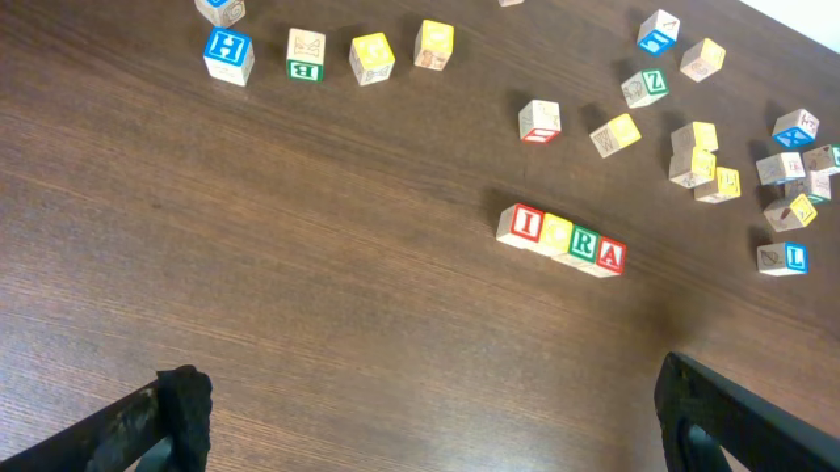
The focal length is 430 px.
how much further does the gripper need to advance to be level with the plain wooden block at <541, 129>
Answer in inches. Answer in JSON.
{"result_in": 13.8}
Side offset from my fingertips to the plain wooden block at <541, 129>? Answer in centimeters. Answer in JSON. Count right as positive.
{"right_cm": 11.8}
